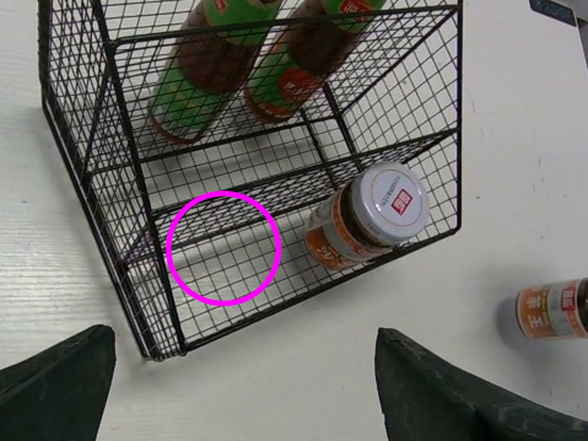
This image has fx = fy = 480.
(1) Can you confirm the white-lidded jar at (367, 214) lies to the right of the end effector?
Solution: yes
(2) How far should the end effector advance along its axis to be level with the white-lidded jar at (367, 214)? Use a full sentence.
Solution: The approach depth from the fingertips to the white-lidded jar at (367, 214) is about 172 mm.
